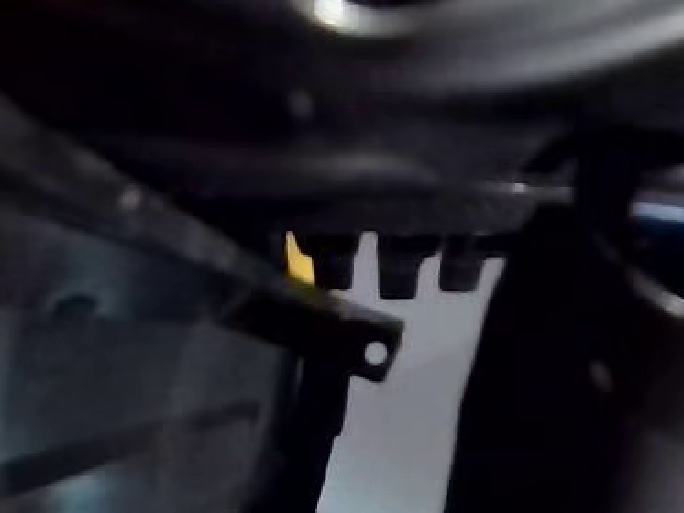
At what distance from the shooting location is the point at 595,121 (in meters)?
0.06

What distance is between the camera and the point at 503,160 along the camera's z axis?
0.06 meters

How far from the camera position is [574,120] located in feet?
0.19

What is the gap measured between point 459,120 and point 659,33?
0.02 meters

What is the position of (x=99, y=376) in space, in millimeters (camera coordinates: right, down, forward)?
(-29, 15, 66)

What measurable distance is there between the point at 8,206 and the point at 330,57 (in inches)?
1.25

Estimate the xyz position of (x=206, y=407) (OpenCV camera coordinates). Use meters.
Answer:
(-0.020, 0.023, 0.081)

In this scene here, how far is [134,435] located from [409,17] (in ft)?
0.20

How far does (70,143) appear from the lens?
5.6 centimetres

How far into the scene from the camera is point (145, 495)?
7.4 centimetres

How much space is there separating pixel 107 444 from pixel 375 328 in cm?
4.3

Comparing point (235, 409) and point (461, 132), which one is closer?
point (461, 132)

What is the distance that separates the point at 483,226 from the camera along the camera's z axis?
0.08m

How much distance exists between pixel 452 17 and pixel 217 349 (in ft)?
0.18

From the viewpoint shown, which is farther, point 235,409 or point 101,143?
point 235,409

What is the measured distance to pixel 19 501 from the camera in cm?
6.0

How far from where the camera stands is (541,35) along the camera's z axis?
2.00 inches

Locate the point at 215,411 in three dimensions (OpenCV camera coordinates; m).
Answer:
(-0.020, 0.024, 0.083)

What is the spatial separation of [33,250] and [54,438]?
0.076 feet

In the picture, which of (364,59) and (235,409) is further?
(235,409)

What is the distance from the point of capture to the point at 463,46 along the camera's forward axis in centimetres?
5.1
